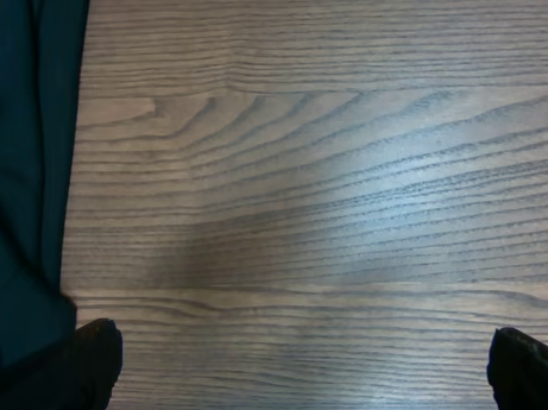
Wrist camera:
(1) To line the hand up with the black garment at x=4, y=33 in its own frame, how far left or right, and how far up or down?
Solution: Shift 19cm left and 6cm up.
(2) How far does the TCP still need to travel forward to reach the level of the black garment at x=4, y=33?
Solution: Around 19cm to go.
